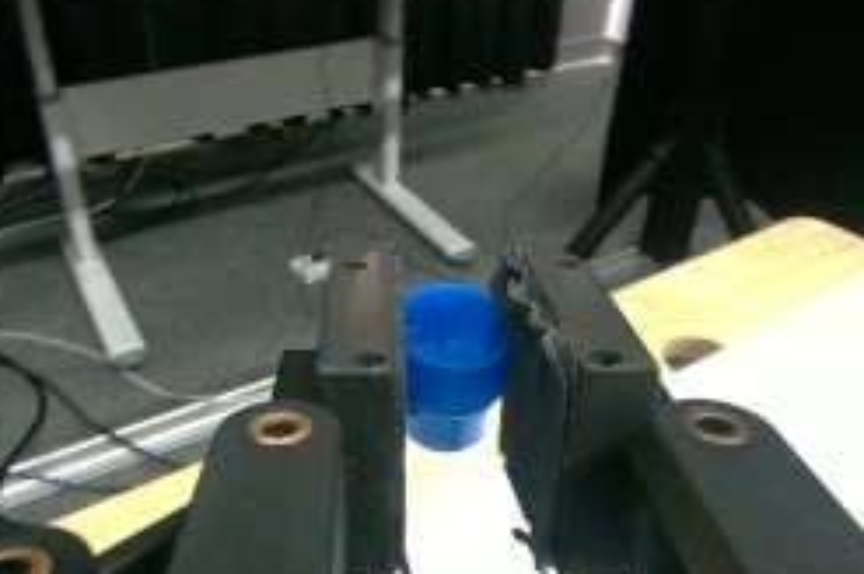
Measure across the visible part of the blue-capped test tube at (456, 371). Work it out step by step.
True size ≈ 2.2 cm
Opposite edges: (456, 281), (456, 449)
Apparent size = 449 - 281 = 168 px
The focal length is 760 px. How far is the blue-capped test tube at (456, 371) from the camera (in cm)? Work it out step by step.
Distance from the camera = focal length * true size / apparent size = 760 * 2.2 / 168 = 10.0 cm
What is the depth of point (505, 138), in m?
2.237
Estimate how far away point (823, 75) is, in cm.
123.9
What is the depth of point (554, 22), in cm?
256.0
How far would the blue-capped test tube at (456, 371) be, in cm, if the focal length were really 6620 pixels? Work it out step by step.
Distance from the camera = focal length * true size / apparent size = 6620 * 2.2 / 168 = 86.7 cm
